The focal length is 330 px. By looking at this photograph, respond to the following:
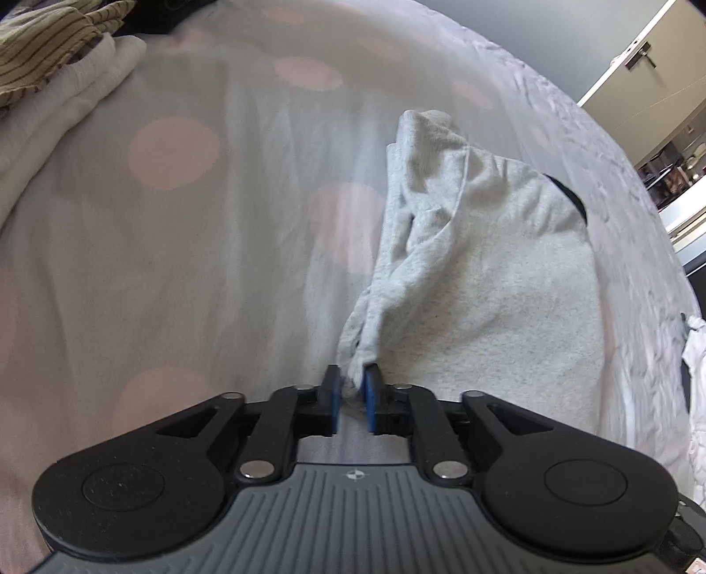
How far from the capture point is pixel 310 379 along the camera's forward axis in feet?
0.541

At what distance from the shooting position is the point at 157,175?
6.99 inches

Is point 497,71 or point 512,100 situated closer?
point 512,100

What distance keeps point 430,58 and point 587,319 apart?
0.455 m

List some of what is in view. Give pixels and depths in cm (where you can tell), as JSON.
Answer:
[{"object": "striped cloth", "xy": [48, 39]}, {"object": "open door", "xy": [639, 66]}, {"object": "grey shirt", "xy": [485, 274], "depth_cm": 19.9}]

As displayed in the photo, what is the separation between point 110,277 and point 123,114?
15.1 cm

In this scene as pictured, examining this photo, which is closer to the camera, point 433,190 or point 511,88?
point 433,190

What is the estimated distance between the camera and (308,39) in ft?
1.041

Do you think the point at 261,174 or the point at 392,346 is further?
the point at 261,174

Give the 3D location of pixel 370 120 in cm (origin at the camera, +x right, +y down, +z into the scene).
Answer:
(1.4, -16.3, 27.6)

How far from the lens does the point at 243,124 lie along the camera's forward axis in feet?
0.721

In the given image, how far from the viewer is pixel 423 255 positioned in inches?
6.99

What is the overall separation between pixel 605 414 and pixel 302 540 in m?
0.328

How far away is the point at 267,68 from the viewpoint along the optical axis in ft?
0.860

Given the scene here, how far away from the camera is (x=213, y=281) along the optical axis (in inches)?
6.56

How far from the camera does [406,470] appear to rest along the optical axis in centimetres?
6.0

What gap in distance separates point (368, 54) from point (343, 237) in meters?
0.311

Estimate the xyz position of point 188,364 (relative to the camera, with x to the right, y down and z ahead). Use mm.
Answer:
(-82, 34, 144)
